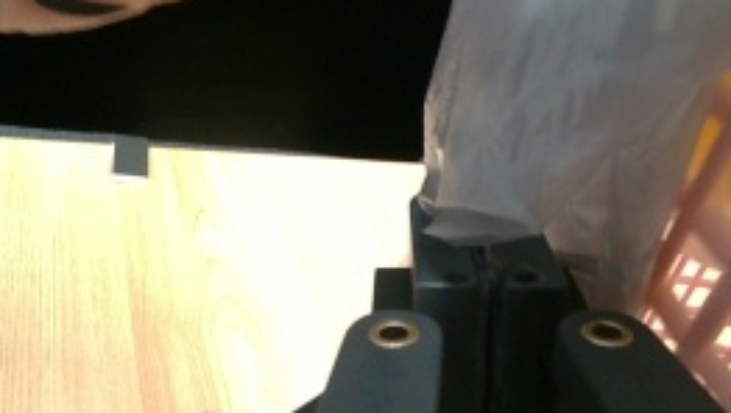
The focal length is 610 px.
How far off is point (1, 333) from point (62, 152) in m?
0.15

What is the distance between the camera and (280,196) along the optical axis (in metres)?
0.43

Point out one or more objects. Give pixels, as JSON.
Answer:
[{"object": "clear bag", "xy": [659, 20]}]

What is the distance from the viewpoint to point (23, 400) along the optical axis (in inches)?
10.11

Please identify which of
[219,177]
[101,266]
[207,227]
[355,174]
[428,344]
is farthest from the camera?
[355,174]

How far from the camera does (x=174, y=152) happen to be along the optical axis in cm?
43.8

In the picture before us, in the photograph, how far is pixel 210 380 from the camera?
289 millimetres

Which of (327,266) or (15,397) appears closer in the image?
(15,397)

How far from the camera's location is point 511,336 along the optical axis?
80mm

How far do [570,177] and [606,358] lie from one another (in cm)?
3.1

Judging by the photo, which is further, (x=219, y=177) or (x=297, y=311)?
(x=219, y=177)

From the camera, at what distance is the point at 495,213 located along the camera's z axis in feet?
0.31

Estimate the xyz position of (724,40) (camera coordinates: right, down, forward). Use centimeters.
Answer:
(5.0, -2.3, 8.0)

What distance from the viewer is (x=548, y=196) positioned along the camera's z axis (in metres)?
0.09

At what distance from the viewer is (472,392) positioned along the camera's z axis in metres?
0.08

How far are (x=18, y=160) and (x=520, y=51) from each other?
1.228ft

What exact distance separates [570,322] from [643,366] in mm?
11

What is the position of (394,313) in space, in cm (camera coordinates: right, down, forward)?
(0.4, 1.3, 7.6)
